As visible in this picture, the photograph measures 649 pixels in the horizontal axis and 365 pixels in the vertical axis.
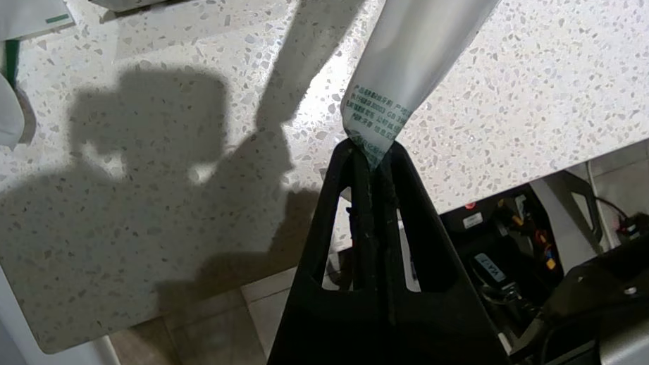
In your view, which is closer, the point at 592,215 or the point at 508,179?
the point at 508,179

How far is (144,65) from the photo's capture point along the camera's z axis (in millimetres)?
227

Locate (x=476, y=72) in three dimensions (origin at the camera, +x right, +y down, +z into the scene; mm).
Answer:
(85, -62, 256)

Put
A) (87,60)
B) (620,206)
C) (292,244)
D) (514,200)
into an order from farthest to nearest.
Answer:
(620,206), (514,200), (292,244), (87,60)

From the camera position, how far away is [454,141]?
0.26m

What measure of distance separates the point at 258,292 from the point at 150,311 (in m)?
0.91

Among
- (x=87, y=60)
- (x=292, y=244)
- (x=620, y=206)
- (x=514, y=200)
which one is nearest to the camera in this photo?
(x=87, y=60)

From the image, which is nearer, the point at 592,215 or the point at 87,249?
the point at 87,249

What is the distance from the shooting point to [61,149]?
0.23 m

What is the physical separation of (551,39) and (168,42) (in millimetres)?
210

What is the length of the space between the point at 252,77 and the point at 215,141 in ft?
0.13

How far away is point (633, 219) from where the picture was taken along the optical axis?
1.23 meters

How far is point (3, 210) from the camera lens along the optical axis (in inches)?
8.98

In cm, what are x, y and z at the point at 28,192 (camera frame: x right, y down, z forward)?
(-14.7, 0.5, 22.9)

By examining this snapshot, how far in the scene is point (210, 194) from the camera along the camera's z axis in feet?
0.80

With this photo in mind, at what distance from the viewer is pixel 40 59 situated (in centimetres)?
21.9

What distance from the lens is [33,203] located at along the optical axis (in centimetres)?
23.0

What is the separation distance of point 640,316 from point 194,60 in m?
0.35

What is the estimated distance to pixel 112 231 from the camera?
0.24 m

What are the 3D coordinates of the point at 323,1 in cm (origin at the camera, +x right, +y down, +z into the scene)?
(0.0, -9.4, 23.6)

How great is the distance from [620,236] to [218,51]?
136.5cm

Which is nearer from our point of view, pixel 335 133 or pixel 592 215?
pixel 335 133
